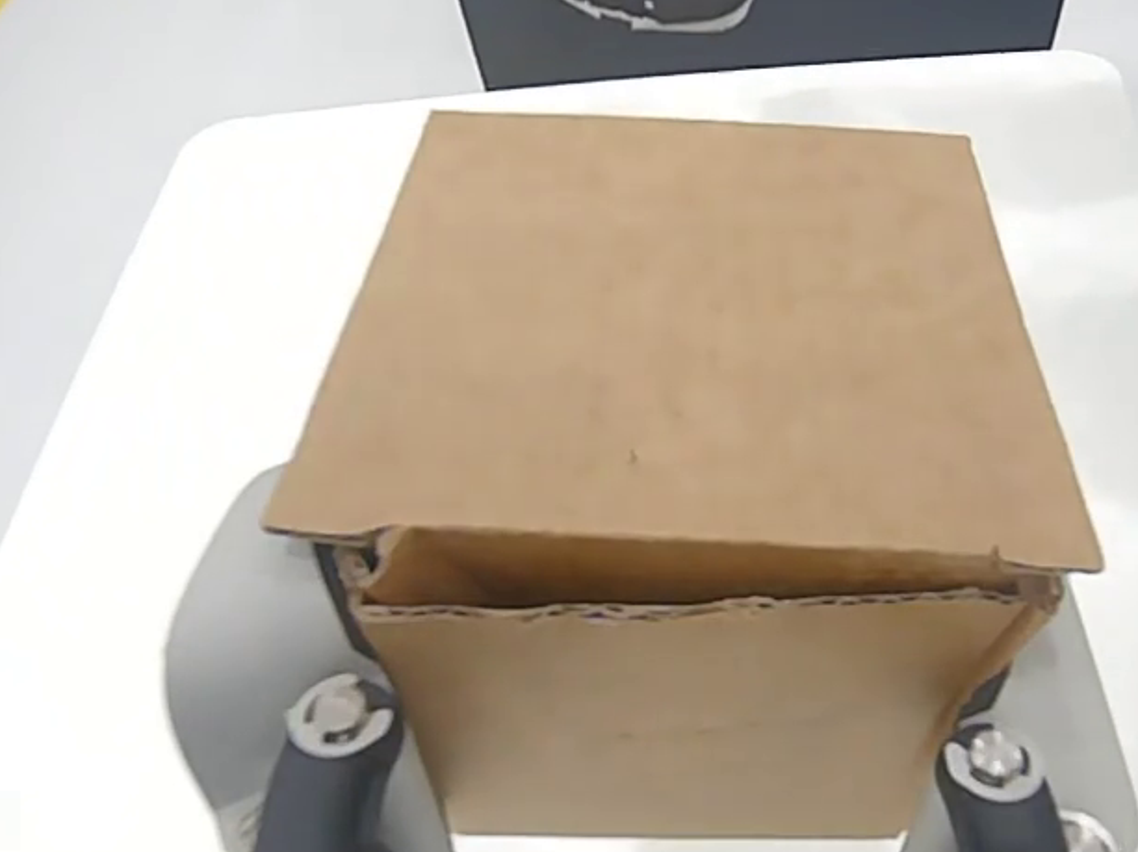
Let me know whether the carton near (x=671, y=379) exceeds 0.05 m in width. (yes/no) -> Yes.
